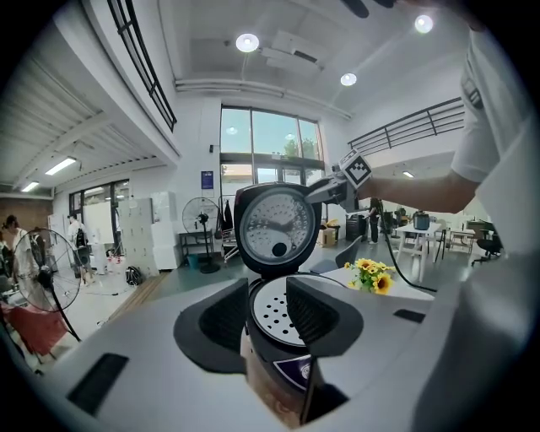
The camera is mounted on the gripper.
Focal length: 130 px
The camera sees the surface at [363, 250] at a depth of two hundred eighty-two centimetres.
The picture puts the surface at [233, 176] at a depth of three hundred thirty-six centimetres.
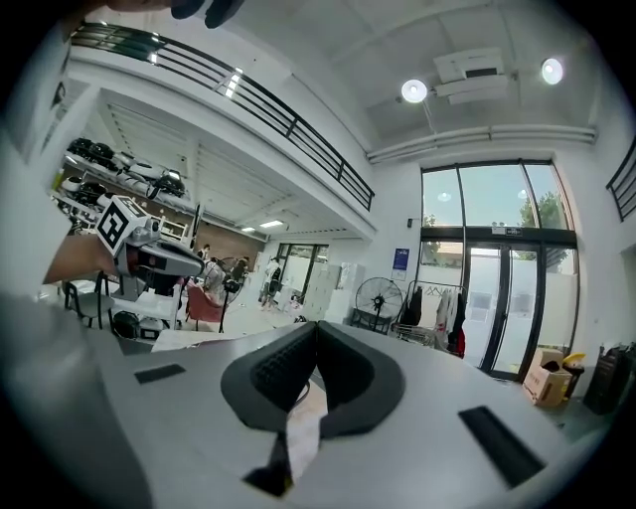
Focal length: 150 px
The camera sees the surface at [325, 263] at a depth of four hundred eighteen centimetres.
The picture puts the surface at [365, 172] at a depth of three hundred eighty-six centimetres.
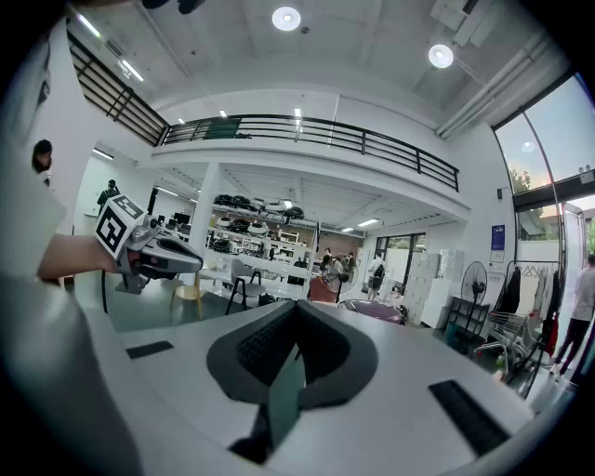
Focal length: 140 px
The camera sees the surface at [180, 163] at a depth of two hundred thirty-eight centimetres.
The picture puts the surface at [206, 130] at a depth of two hundred fifty-five centimetres.
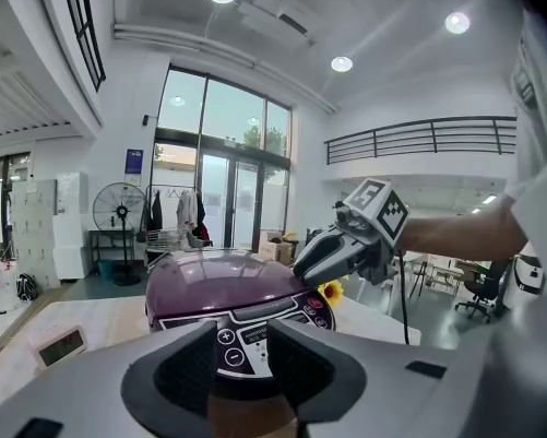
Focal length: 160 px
The camera sees the surface at [200, 95] at a depth of three hundred twenty centimetres.
The picture puts the surface at [130, 314] at a depth of thirty-four centimetres.
